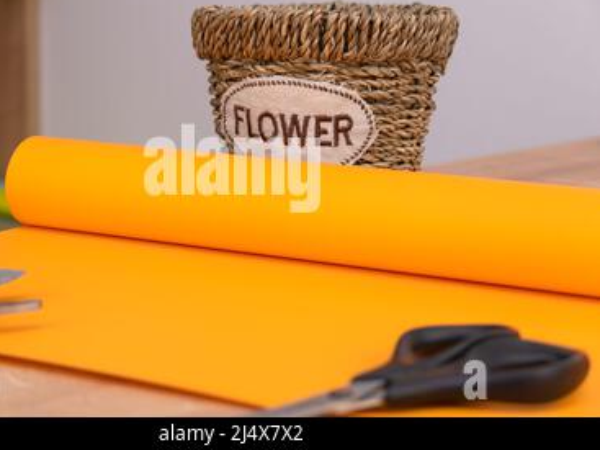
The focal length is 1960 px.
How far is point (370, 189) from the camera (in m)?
0.972
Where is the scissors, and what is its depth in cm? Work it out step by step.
Position in the image: (447, 373)
Opposite edges: (257, 413), (584, 354)
Apparent size = sqrt((584 - 257)^2 + (413 - 354)^2) = 332 px
Real size: about 12.8 cm
Depth = focal length * real size / apparent size = 1960 * 12.8 / 332 = 75.6 cm
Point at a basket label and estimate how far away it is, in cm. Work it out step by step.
Position in the image: (300, 117)
Opposite edges: (221, 102), (375, 130)
Apparent size = sqrt((375 - 221)^2 + (130 - 102)^2) = 157 px
Real size: about 8.8 cm
Depth = focal length * real size / apparent size = 1960 * 8.8 / 157 = 109.9 cm
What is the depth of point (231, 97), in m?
1.117
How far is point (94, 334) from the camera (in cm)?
82.6
